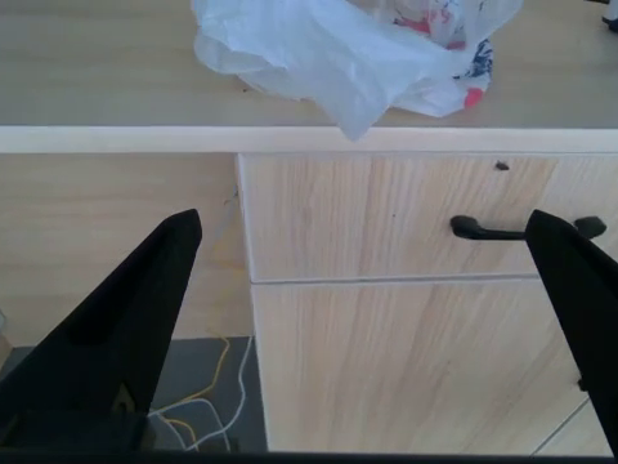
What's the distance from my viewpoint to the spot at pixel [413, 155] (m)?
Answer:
Looks like 0.293 meters.
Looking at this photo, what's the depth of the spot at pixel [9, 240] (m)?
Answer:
It's 0.962 meters away.
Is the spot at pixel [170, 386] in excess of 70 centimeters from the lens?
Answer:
Yes.
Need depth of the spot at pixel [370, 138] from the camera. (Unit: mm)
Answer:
Roughly 281 millimeters.
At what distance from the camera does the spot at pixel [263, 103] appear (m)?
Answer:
It's 0.294 meters away.
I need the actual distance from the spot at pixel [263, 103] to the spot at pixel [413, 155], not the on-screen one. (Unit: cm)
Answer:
Just about 11.0 centimeters.
